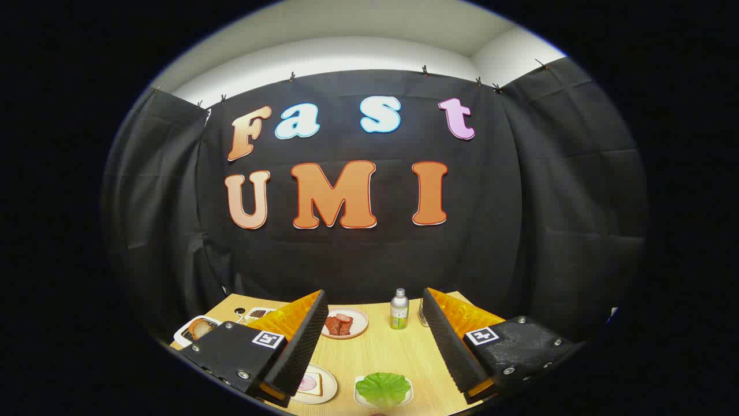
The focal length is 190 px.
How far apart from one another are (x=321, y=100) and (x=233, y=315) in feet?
4.054

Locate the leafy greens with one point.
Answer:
[383, 387]

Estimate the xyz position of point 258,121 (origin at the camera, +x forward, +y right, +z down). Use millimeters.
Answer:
(752, -621, -577)

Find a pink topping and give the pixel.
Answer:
[309, 383]

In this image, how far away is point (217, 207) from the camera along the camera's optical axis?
80.6 cm

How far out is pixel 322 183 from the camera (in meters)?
0.804

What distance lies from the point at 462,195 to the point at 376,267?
0.573 meters

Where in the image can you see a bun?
(197, 328)

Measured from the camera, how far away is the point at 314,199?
2.658 feet

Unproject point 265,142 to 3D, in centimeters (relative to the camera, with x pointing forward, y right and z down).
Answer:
(77.1, -54.8, -42.2)

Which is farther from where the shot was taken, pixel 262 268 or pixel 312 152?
pixel 262 268

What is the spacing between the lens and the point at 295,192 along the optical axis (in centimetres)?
80.6

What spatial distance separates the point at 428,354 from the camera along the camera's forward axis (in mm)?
403

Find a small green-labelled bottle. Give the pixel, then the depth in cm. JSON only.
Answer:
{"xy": [399, 309], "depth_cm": 54.0}

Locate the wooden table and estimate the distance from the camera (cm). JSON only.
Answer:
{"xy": [381, 349], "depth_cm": 45.2}

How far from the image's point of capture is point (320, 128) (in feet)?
2.561

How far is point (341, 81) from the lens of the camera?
0.763m

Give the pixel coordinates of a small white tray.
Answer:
(404,397)

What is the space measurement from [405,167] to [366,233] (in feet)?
1.250

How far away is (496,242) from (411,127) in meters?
0.800

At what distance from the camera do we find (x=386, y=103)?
2.600 feet
